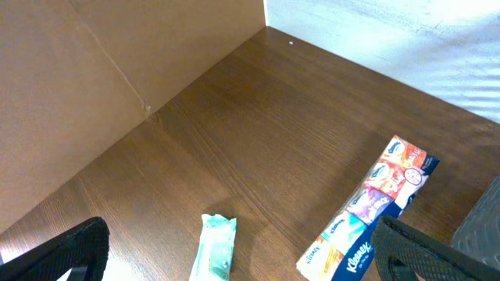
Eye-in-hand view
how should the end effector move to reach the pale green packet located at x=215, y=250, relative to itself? 54mm left, 248mm down and 204mm forward.
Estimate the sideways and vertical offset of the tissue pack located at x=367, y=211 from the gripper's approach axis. Shift 167mm right and 176mm down.
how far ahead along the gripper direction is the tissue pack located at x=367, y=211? 209mm.
